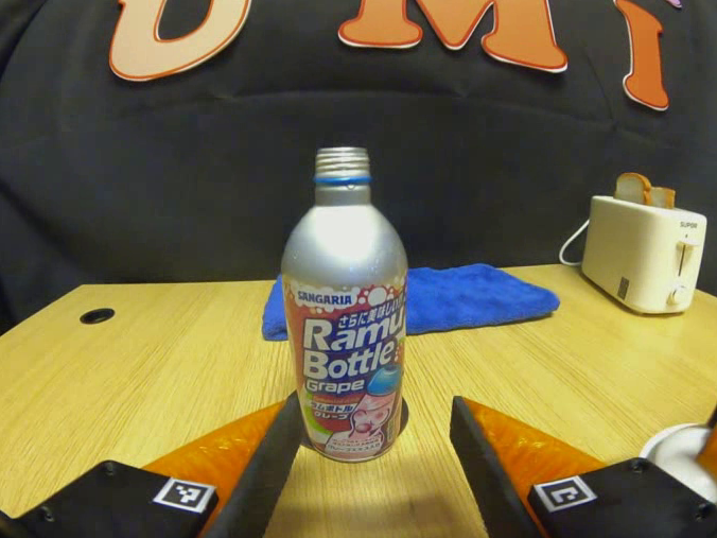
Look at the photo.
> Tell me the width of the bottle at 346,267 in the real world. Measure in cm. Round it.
5 centimeters
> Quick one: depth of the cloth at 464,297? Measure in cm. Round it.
38 centimeters
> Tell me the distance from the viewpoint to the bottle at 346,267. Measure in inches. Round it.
5 inches
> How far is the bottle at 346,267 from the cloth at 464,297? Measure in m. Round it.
0.28 meters
